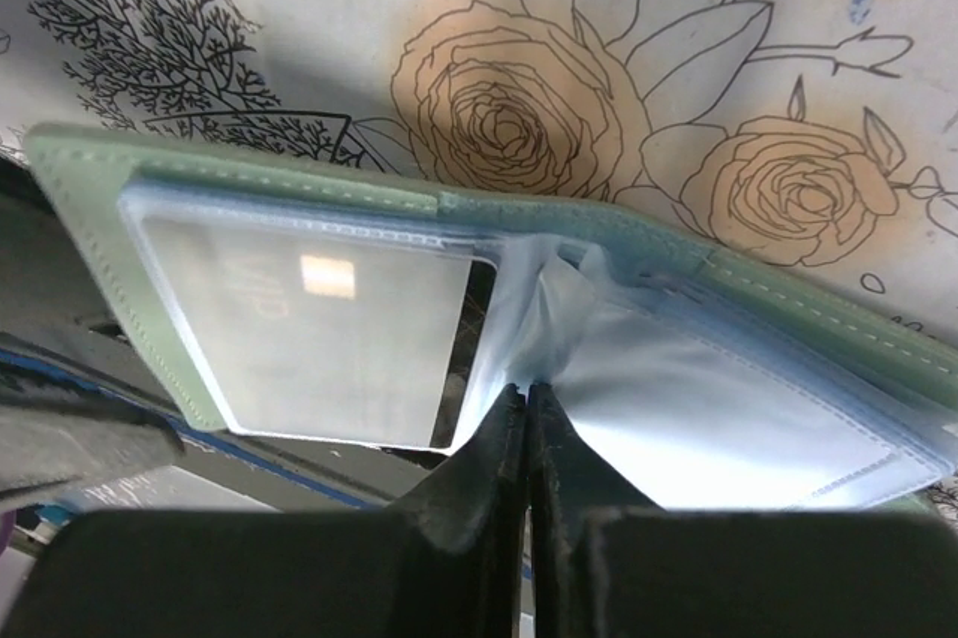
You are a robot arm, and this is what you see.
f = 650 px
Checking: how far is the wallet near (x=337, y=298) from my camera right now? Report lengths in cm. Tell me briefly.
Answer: It's roughly 11.5 centimeters from the lens.
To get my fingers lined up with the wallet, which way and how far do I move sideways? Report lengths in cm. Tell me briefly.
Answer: Just about 3.4 centimeters to the left.
